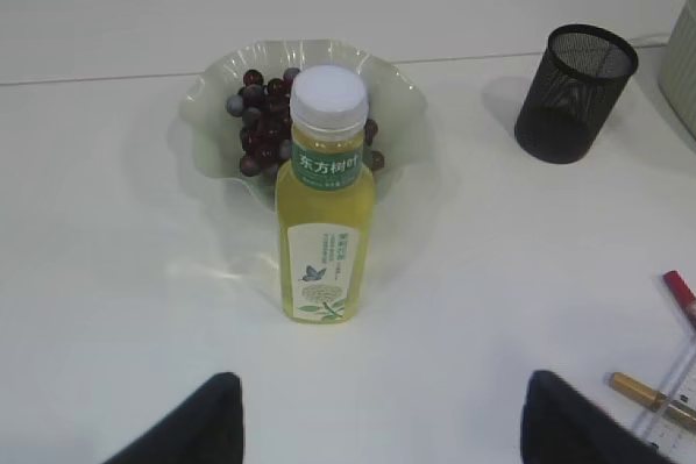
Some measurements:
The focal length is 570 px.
Compared with the fingertips, the white cap sits off to the side by 26 millimeters to the left.
For alignment with the bottle, the direction of travel is left.
According to the wrist camera, the white cap sits relative to the claw's center line at 47 millimeters up.
From the viewpoint of this photo, the white cap is 293 millimeters away.
